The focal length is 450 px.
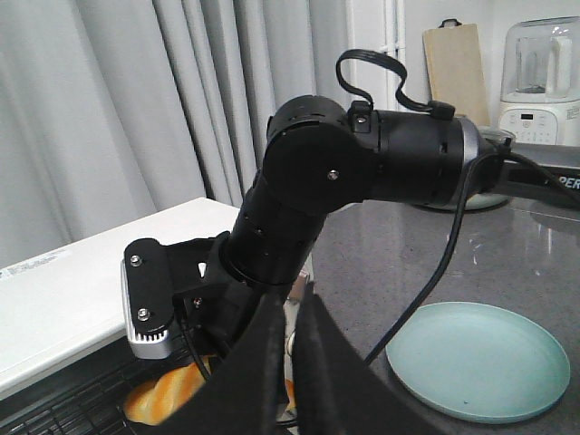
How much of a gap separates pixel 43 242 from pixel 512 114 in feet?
3.768

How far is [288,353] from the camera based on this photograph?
31.7 cm

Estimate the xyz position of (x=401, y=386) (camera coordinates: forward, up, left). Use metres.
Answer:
(0.507, -0.211, -0.125)

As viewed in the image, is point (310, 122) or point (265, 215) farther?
point (265, 215)

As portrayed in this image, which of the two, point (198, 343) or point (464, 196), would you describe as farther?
point (198, 343)

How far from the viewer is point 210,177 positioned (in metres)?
0.804

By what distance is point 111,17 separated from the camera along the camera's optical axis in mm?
655

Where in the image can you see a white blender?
(541, 76)

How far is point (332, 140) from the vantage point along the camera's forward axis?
23.0cm

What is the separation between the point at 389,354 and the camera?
21.01 inches

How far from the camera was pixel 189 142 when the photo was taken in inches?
30.16

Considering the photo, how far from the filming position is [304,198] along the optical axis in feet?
0.805

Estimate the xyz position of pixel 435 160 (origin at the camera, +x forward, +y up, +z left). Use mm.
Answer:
(241, 21, -78)

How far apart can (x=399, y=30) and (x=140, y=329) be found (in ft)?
3.095

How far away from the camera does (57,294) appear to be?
1.283ft

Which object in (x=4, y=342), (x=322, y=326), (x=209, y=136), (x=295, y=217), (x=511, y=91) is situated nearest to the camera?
(x=322, y=326)

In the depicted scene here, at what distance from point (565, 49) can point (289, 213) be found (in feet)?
3.764

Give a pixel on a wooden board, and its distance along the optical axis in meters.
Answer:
(458, 63), 1.187 meters

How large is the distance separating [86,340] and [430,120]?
27.6 centimetres
